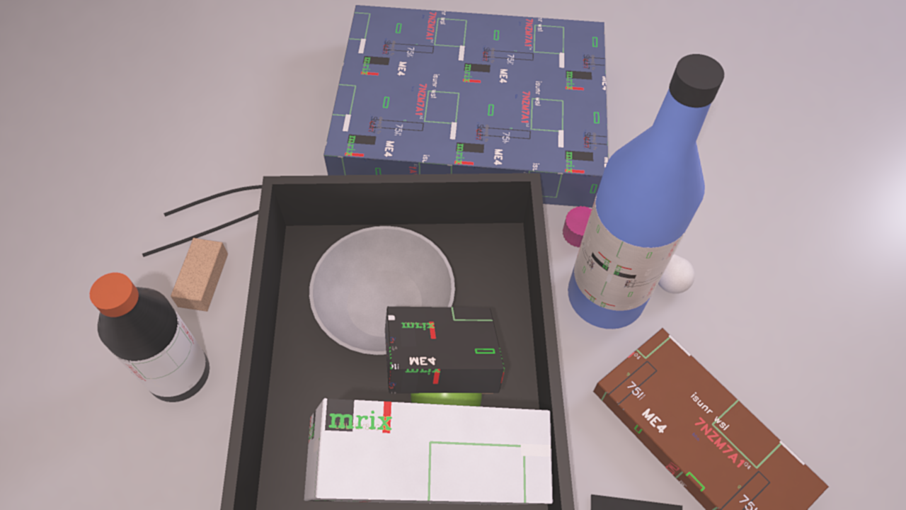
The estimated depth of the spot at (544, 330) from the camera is 62 centimeters.
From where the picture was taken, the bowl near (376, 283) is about 72 centimeters away.
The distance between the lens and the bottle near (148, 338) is 56 centimeters.
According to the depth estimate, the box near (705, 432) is 63 centimeters from the camera.
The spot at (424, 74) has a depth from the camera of 79 centimeters.
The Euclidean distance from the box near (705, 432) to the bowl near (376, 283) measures 32 centimeters.
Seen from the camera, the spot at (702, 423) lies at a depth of 64 centimeters.
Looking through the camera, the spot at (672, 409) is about 64 centimeters away.
